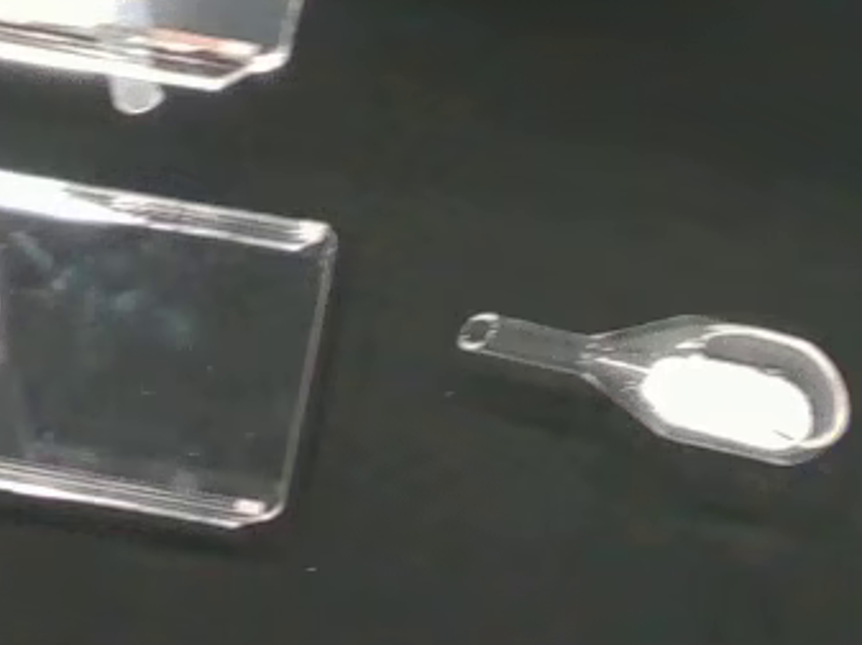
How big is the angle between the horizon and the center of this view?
60°
